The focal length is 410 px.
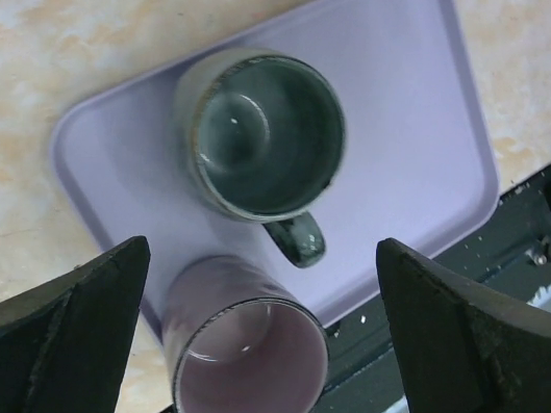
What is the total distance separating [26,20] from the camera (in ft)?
0.720

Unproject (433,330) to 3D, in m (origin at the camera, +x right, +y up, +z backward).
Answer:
(0.039, -0.031, -0.102)

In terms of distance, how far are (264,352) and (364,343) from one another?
4.27 inches

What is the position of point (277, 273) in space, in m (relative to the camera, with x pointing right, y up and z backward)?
(0.001, -0.049, -0.305)

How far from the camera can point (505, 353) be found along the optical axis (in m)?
0.073

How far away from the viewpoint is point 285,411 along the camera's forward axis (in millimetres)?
239

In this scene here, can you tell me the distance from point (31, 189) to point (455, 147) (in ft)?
1.042

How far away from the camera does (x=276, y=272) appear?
30.4 centimetres

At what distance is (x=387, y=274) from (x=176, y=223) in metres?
0.168

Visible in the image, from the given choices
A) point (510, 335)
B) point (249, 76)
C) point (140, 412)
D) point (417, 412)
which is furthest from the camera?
point (140, 412)

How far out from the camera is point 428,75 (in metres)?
0.321

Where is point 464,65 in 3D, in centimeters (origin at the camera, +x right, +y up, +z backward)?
(15.1, 11.3, -32.6)

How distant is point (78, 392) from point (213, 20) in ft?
0.756

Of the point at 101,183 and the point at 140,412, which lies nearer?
the point at 101,183

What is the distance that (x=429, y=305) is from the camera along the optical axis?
104 mm

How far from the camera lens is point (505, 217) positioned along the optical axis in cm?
38.1

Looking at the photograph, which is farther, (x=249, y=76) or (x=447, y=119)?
(x=447, y=119)

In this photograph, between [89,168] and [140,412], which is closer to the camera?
[89,168]

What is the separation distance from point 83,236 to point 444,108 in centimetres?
28.7

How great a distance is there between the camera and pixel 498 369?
0.075 meters

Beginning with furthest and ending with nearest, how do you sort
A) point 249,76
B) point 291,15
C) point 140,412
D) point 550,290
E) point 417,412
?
point 550,290 > point 140,412 > point 291,15 > point 249,76 > point 417,412

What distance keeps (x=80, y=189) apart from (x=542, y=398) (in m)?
0.244

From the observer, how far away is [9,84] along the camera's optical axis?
0.729 feet
